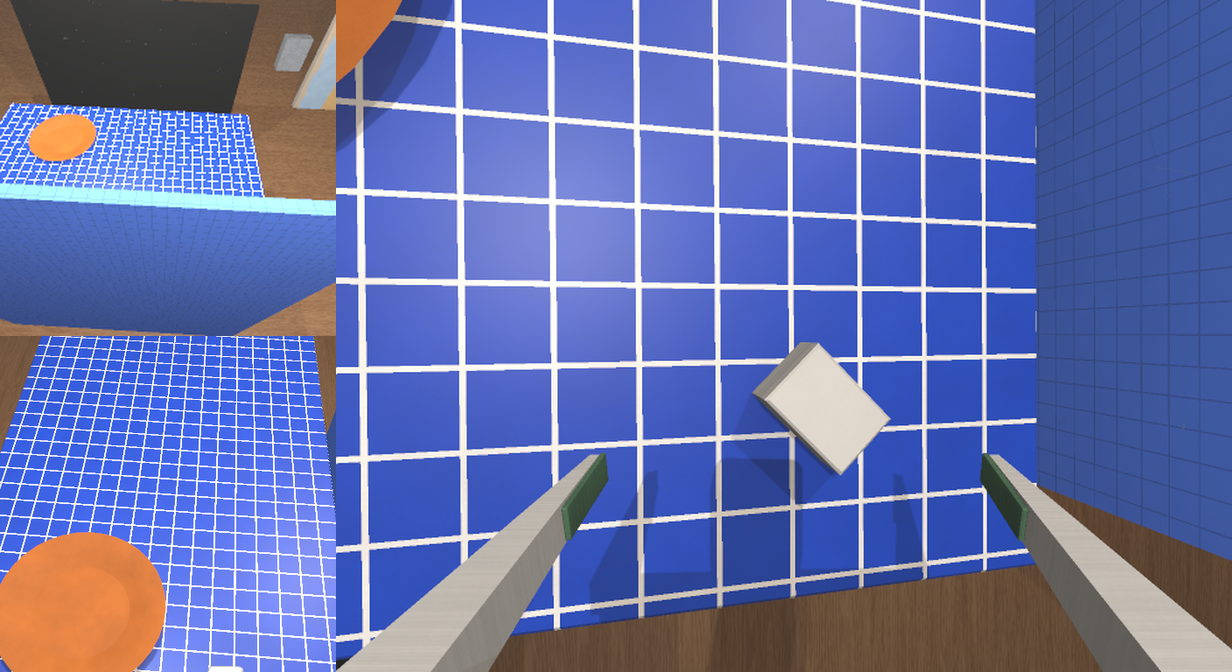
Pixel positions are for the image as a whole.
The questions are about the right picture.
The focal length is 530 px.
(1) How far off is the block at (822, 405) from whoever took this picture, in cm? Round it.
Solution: 21
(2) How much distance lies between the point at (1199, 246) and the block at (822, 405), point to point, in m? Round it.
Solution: 0.27
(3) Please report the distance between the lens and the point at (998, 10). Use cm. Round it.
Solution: 26
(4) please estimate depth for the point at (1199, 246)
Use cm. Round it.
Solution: 32
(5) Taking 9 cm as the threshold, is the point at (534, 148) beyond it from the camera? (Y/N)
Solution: Y
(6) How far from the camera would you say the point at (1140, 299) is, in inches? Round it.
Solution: 14
